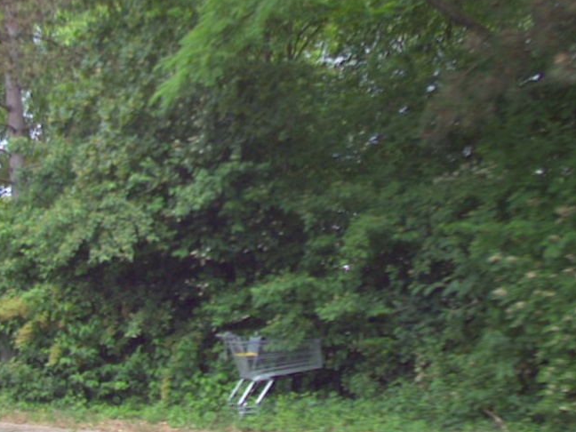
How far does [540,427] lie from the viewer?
7.91 m

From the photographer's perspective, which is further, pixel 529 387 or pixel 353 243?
pixel 353 243

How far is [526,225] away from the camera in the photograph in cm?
760

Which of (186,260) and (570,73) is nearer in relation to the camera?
(570,73)

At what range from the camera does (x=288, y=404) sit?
9.18 metres

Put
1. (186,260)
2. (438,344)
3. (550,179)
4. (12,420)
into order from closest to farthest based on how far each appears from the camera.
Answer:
1. (550,179)
2. (438,344)
3. (12,420)
4. (186,260)

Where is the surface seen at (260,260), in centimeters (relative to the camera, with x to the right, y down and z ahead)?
(-33, 51, 1067)

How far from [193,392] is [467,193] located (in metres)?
3.75

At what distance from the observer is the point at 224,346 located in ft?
34.7

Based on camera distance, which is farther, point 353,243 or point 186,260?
point 186,260

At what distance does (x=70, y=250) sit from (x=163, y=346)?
6.56 ft

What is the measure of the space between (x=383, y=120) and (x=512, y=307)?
2.88 meters

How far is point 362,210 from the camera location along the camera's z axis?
9.34m

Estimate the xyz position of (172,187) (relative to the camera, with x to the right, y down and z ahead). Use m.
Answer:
(-1.30, -0.32, 9.93)

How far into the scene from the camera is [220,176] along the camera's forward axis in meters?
9.77

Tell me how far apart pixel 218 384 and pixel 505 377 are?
10.5 feet

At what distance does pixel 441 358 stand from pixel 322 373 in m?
1.68

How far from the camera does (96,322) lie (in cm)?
1077

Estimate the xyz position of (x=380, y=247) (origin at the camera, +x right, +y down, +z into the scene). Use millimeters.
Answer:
(870, 312, 9044)

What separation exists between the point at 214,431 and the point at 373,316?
2.05m

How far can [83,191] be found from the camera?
11814mm

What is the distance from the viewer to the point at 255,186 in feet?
32.6

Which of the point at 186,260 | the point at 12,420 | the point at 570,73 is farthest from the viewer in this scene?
the point at 186,260
